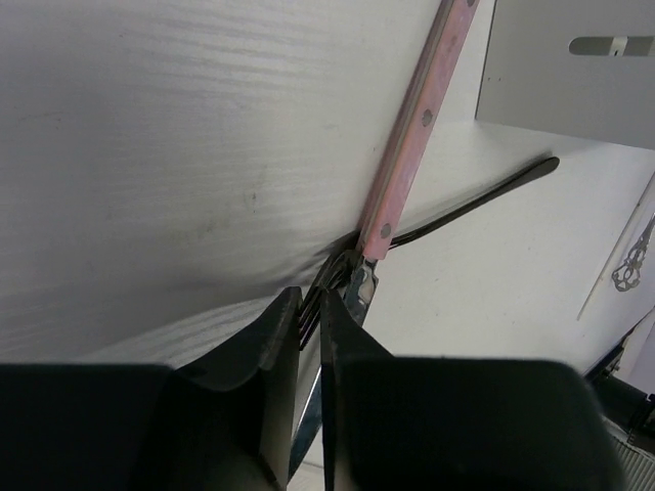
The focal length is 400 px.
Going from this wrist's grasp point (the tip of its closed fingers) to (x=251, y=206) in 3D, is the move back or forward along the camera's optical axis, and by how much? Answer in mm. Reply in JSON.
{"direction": "back", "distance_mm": 19}

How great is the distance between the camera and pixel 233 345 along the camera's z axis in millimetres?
90

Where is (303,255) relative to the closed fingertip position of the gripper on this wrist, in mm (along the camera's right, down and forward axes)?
(-2, -16, 3)

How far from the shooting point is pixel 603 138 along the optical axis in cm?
15.0

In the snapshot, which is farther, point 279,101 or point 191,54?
point 279,101

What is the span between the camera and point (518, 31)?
16.2 cm

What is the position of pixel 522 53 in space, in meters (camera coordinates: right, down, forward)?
(0.082, -0.082, 0.164)

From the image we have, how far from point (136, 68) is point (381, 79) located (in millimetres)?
83

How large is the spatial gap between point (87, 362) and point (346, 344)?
0.08 metres

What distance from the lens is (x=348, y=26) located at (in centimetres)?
12.7

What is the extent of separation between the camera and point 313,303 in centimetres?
15.6

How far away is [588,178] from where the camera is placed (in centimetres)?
30.3

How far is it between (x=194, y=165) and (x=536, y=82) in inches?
5.55

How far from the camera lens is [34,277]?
9.9cm

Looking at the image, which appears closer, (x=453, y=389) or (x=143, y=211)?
(x=453, y=389)

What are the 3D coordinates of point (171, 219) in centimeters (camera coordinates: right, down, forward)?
(-4.4, -0.9, 11.6)

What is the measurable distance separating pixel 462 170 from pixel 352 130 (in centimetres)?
7.7

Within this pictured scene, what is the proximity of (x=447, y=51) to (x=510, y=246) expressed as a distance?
0.15m

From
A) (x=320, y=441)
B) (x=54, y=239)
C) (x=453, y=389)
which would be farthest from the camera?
(x=320, y=441)

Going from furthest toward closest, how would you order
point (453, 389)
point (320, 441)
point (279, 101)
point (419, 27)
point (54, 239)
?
point (320, 441) → point (419, 27) → point (279, 101) → point (54, 239) → point (453, 389)

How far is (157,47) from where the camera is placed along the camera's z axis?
97 mm

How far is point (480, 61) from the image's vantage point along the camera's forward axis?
6.86 inches

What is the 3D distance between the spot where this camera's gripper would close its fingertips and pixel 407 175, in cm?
6.3

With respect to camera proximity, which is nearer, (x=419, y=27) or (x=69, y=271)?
(x=69, y=271)

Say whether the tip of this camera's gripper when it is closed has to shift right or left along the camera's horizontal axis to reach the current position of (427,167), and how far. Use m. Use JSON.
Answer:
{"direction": "right", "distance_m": 0.052}

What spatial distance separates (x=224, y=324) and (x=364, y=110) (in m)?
0.09

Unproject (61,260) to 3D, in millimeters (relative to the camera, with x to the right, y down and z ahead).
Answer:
(-67, 2, 102)
